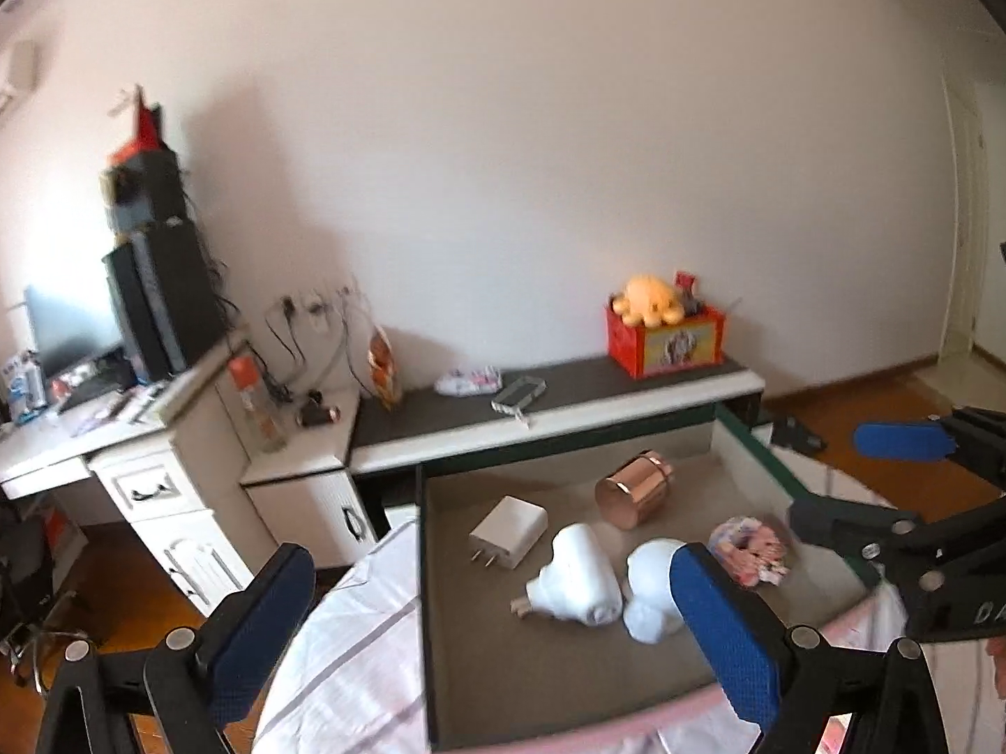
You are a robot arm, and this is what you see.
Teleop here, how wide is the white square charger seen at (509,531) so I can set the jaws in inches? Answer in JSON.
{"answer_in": 1.7}
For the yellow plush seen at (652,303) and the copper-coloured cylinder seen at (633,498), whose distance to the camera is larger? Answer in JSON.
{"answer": "yellow plush"}
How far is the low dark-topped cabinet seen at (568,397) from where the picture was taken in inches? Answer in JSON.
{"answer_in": 44.7}
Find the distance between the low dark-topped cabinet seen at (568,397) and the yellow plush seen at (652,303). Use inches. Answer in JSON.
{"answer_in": 13.9}
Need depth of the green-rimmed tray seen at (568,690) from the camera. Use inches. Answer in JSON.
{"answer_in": 8.5}
